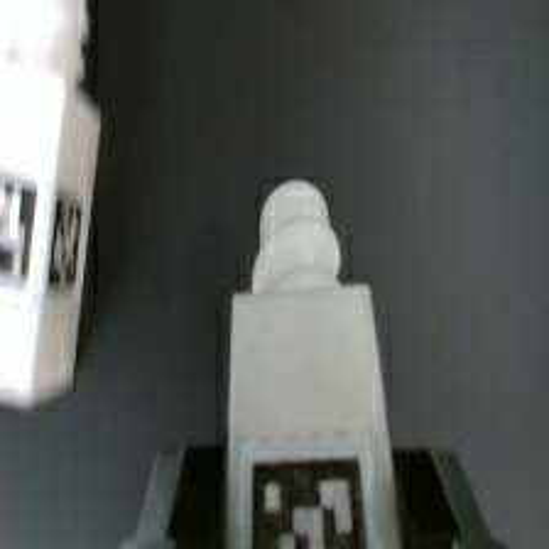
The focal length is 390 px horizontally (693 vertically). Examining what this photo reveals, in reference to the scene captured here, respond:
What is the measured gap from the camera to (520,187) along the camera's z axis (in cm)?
16.8

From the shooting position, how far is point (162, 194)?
158 millimetres

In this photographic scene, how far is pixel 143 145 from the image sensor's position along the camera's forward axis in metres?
0.158

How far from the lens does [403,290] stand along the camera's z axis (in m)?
0.163

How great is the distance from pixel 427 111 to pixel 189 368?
0.384 feet

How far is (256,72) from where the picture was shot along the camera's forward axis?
16.2 centimetres

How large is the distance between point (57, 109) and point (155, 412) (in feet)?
0.235

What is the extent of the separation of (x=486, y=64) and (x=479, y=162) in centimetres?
2.5

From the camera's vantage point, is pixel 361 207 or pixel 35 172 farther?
pixel 361 207

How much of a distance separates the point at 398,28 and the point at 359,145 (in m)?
0.034

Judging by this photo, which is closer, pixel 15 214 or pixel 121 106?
pixel 15 214

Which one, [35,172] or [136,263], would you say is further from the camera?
[136,263]

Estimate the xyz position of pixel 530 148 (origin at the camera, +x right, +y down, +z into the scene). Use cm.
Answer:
(11.0, -3.0, 16.9)

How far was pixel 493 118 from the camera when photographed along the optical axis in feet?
0.552

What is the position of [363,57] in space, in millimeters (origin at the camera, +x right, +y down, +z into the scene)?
(36, -51, 165)

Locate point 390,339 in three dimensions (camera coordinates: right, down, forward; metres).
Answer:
(0.047, 0.016, 0.162)

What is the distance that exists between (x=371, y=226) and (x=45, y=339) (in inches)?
4.87

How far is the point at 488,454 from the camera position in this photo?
6.43 inches

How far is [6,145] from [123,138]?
1.73 inches

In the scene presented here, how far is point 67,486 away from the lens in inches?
5.99

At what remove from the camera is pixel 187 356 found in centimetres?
15.6
